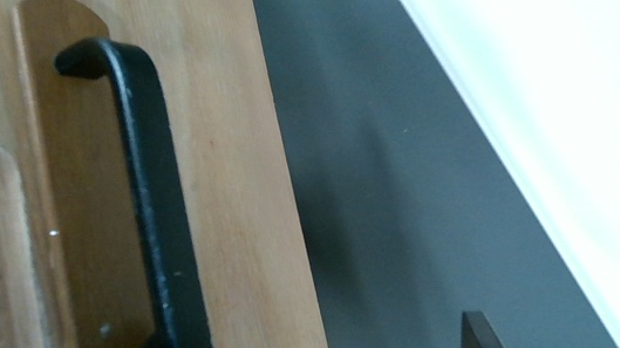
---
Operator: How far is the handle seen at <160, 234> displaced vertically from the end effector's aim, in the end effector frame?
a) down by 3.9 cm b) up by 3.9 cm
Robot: b
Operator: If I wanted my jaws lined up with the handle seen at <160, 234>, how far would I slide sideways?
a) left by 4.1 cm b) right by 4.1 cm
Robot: a
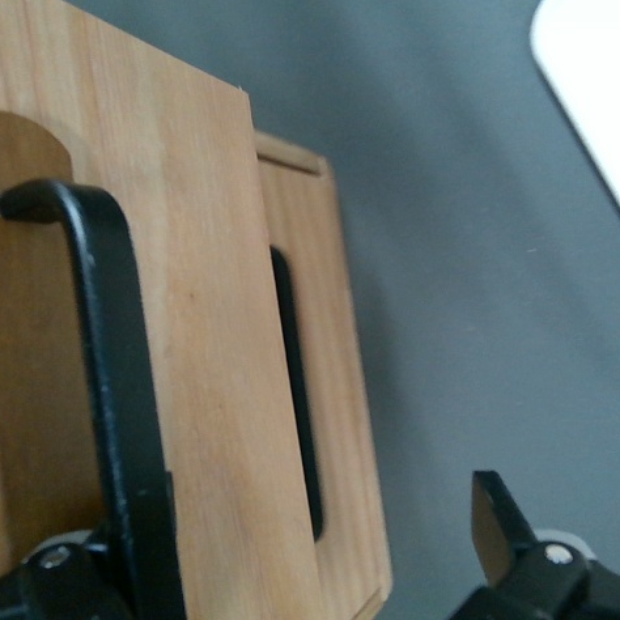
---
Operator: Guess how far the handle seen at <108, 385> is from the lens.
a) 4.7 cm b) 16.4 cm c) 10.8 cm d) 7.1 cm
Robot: c
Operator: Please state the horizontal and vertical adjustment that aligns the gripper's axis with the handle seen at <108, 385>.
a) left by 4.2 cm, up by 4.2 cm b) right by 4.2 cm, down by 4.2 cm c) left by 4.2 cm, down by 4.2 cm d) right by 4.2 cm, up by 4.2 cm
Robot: a
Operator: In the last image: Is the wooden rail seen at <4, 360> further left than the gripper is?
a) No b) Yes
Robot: b
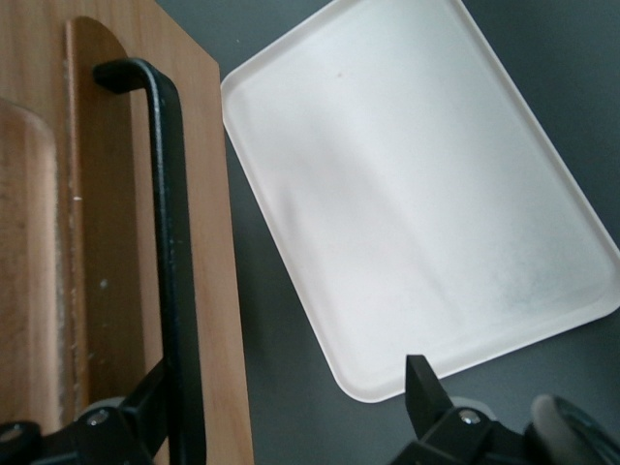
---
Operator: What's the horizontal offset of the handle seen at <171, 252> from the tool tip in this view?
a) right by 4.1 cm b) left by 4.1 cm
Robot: b
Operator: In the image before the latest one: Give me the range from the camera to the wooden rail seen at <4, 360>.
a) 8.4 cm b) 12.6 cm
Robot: b
